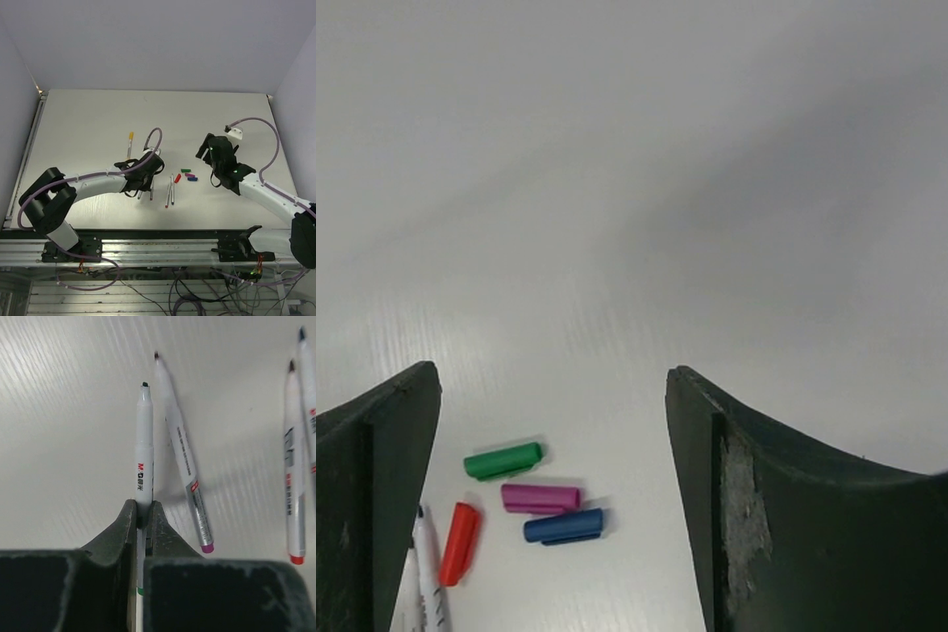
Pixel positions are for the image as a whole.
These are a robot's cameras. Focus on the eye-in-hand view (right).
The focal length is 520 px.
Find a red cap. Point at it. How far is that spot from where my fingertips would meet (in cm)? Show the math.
Where the fingertips would meet: at (561, 370), depth: about 14.9 cm
Red cap: at (459, 541), depth: about 27.1 cm
Forward = object depth - fingertip depth = 27.1 - 14.9 = 12.2 cm
Right of the fingertips: about -5.7 cm
Down from the fingertips: about 10.4 cm
Distance = sqrt(forward^2 + right^2 + down^2) = sqrt(12.2^2 + (-5.7)^2 + 10.4^2) = 17.0 cm
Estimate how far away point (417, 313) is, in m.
0.31
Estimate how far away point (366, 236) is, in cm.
33.2
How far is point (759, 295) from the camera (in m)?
0.26
